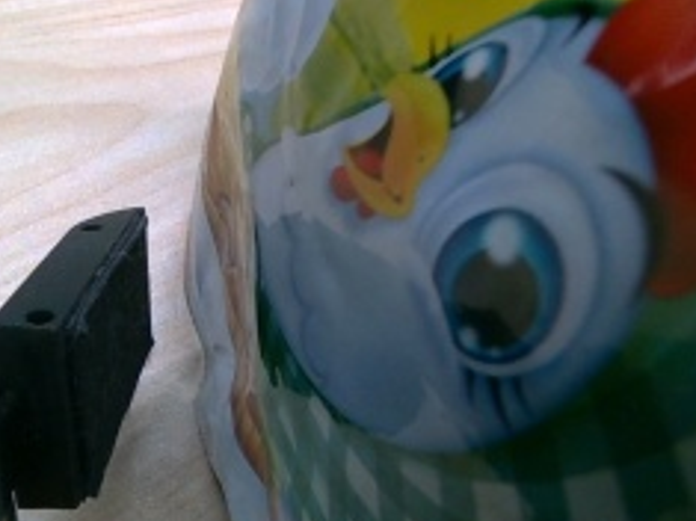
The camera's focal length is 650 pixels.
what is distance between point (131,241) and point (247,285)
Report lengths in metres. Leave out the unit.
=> 0.021
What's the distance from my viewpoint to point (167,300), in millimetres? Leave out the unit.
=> 122
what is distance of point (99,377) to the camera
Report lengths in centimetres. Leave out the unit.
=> 7.5
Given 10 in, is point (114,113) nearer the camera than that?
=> yes
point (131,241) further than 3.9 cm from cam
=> yes
